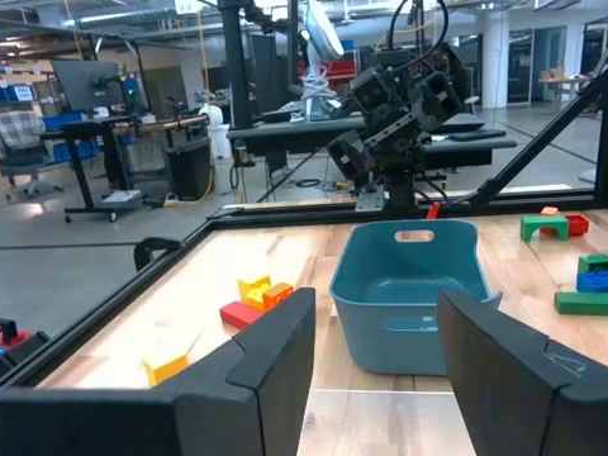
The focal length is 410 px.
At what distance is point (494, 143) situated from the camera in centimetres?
104.5

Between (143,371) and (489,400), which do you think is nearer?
(489,400)

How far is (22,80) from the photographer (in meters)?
5.195

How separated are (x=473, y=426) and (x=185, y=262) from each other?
2.101 feet

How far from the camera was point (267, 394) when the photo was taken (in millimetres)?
63

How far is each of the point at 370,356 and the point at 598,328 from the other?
0.754 feet

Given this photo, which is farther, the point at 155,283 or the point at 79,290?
the point at 79,290

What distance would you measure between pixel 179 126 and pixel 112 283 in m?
2.647

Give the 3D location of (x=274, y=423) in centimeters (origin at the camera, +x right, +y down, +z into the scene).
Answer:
(-0.5, 3.2, 6.7)

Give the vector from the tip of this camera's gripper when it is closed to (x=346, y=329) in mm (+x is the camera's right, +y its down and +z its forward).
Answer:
(17, 67, 242)

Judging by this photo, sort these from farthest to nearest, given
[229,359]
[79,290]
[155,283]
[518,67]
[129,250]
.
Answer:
[518,67] → [129,250] → [79,290] → [155,283] → [229,359]

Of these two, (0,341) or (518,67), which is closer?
(0,341)

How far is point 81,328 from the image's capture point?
0.488 metres

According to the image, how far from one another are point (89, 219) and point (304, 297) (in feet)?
15.915

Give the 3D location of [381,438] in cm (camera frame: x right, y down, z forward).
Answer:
(5.8, 15.5, 29.5)

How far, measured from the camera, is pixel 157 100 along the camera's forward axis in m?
5.113

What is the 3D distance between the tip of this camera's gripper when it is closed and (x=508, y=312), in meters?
0.378

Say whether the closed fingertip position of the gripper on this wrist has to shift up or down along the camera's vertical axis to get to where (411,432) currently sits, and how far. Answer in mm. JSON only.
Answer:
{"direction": "down", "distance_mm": 132}

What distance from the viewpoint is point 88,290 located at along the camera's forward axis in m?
2.748

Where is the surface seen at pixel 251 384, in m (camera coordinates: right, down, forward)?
(-0.007, 0.023, 0.060)

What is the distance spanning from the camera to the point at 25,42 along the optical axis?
198.52 inches

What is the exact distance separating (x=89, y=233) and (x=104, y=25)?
8.585ft

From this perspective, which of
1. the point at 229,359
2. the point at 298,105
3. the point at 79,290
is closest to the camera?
the point at 229,359

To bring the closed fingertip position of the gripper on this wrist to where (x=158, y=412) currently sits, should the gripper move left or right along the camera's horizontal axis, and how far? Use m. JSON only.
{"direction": "left", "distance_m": 0.032}

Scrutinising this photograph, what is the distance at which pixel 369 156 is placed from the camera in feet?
1.872

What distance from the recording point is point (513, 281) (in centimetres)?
48.1

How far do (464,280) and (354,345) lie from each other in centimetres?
19.5
